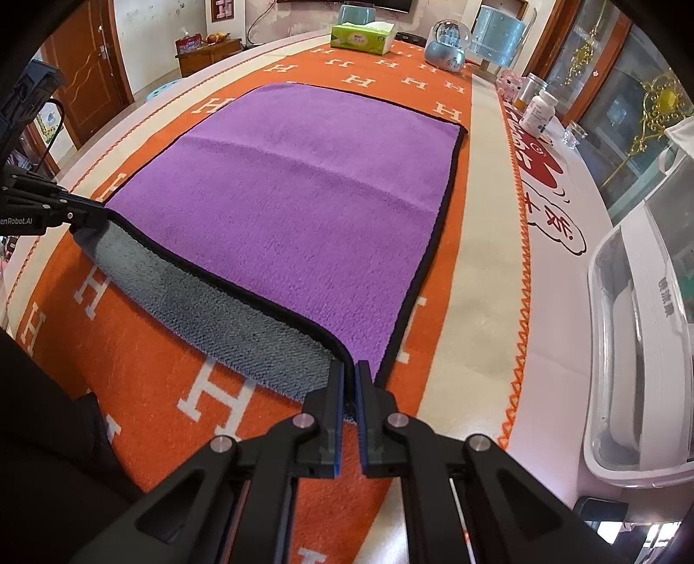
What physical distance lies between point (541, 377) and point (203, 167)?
33.6 cm

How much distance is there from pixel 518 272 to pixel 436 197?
96mm

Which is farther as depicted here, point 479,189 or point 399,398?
point 479,189

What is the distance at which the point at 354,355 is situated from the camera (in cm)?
14.4

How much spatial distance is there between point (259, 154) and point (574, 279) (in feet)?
1.120

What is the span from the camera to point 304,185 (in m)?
0.193

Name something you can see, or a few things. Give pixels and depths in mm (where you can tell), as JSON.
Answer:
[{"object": "white pill bottle", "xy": [537, 112], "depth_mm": 303}, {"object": "snow globe", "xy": [446, 45]}, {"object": "green tissue box", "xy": [362, 38]}, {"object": "white plastic bin", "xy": [650, 347]}]

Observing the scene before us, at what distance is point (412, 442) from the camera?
61 millimetres

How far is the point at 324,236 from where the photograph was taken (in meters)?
0.175

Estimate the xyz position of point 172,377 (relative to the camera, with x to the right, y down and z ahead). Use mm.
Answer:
(-106, 48, 129)

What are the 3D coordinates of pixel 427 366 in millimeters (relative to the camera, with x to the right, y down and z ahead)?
(48, 41, 152)

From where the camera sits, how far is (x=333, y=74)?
0.322 meters

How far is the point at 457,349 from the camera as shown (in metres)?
0.158

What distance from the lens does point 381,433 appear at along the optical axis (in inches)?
2.70

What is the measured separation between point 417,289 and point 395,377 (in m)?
0.058

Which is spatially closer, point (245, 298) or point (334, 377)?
point (334, 377)

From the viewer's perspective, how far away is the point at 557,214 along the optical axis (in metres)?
0.248
